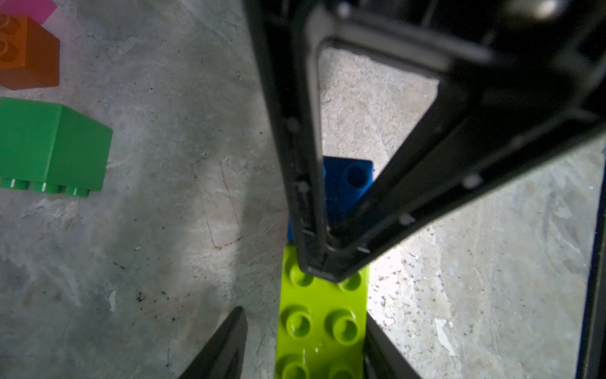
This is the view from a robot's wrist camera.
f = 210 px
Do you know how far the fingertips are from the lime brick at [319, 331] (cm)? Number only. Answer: 2.1
